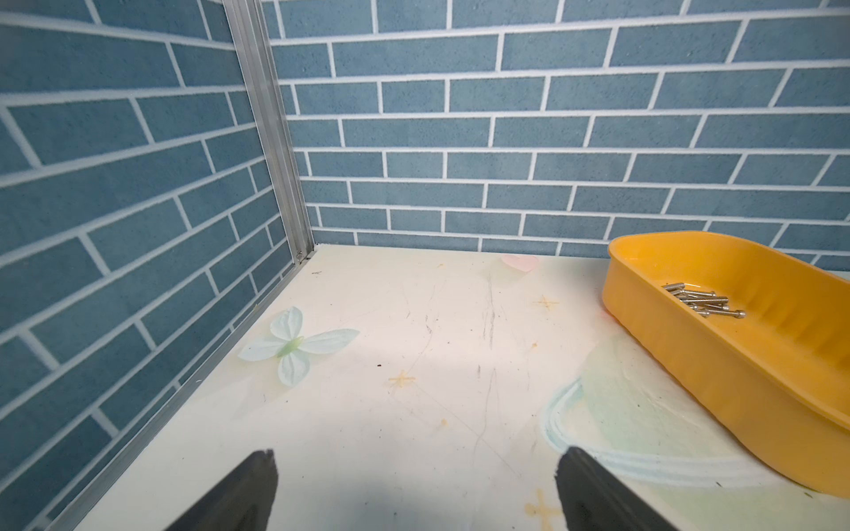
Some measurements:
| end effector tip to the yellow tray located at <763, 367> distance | 23.7 centimetres. |
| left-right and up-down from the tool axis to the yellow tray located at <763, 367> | 21.9 centimetres right, 4.0 centimetres down. |
